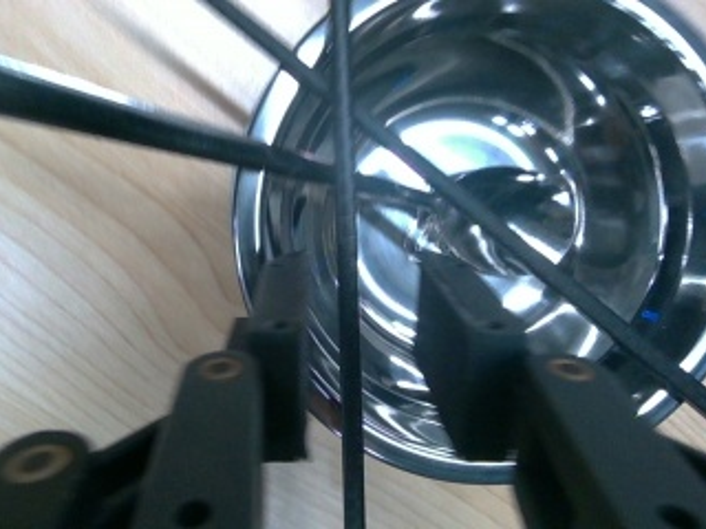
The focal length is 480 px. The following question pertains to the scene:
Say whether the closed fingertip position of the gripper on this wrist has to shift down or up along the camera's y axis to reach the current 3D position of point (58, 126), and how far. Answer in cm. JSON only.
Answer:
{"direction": "up", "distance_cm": 3.3}

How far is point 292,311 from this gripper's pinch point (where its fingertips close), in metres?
0.036

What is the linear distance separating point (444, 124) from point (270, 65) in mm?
63

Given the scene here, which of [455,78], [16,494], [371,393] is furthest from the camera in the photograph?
[455,78]

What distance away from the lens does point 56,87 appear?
0.085 m

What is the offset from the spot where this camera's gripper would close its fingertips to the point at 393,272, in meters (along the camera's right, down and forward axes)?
(0.013, -0.004, 0.055)

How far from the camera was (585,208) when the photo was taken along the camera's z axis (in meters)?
0.161

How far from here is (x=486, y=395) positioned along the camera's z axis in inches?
3.11

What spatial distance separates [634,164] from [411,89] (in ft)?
0.232

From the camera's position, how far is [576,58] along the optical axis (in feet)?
0.456

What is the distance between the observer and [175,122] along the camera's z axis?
100 mm

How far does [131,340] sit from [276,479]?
2.91 inches

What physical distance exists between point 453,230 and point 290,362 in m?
0.101

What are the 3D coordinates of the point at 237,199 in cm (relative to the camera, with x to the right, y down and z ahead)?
(-2.9, -1.6, 11.7)

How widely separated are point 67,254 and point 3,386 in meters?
0.054

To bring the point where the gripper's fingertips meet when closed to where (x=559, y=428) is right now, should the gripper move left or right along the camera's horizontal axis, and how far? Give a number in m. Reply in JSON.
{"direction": "right", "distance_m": 0.024}

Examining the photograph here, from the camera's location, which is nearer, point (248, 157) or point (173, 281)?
point (248, 157)

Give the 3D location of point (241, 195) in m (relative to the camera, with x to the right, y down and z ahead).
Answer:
(-0.028, -0.017, 0.117)

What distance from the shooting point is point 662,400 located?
0.117 meters

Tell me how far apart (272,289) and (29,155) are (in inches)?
4.98

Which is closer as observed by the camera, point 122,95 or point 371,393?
point 371,393

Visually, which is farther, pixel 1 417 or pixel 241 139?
pixel 1 417

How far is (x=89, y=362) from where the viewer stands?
0.165 m

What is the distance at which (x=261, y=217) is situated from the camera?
0.116 metres

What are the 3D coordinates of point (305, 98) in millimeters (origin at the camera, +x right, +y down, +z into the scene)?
(-11, -39, 112)

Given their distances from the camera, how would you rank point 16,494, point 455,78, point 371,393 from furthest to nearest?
1. point 455,78
2. point 371,393
3. point 16,494

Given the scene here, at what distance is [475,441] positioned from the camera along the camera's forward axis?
8.1 cm
